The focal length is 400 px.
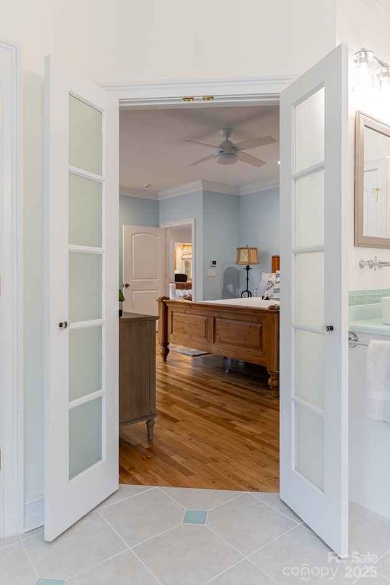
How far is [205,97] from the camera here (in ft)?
7.05

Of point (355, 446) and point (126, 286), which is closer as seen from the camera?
point (355, 446)

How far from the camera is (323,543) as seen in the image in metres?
1.73

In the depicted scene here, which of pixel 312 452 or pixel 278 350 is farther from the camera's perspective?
pixel 278 350

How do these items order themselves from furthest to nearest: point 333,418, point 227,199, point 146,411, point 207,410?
1. point 227,199
2. point 207,410
3. point 146,411
4. point 333,418

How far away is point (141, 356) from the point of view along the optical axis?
2805mm

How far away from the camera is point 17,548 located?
1.71 meters

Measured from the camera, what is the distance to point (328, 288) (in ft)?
5.51

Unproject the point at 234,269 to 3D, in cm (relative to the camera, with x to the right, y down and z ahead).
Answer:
(74, -43, 738)

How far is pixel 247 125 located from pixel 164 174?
2.31 meters

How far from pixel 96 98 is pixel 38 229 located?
0.72 meters

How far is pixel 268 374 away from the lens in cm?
446

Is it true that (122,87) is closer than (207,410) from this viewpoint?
Yes

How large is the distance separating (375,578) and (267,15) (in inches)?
104

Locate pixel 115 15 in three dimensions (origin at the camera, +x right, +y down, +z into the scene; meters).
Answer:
(-0.43, -1.51, 2.14)

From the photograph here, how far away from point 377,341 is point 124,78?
1.89m

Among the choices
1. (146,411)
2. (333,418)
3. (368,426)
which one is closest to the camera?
(333,418)

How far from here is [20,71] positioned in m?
1.79

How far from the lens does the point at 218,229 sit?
714 centimetres

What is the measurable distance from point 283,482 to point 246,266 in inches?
214

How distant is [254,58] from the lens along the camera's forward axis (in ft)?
6.91

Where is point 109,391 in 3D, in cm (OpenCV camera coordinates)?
(-45, 53, 211)

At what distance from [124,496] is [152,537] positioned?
40 cm
